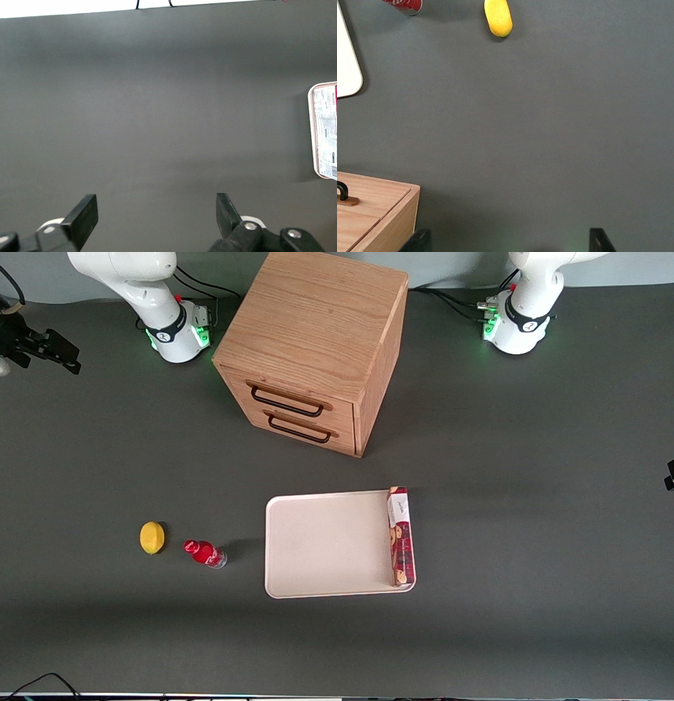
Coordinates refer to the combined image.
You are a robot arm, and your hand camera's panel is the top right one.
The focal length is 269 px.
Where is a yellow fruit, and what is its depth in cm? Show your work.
Position in the image: (498, 13)
Opposite edges: (486, 18), (510, 10)
Apparent size = √((510 - 486)² + (18 - 10)²) = 25 px
True size ≈ 5.1 cm
Depth = focal length · true size / apparent size = 269 · 5.1 / 25 = 54.9 cm
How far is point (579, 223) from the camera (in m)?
0.648
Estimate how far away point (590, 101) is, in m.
0.592
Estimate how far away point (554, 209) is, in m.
0.637
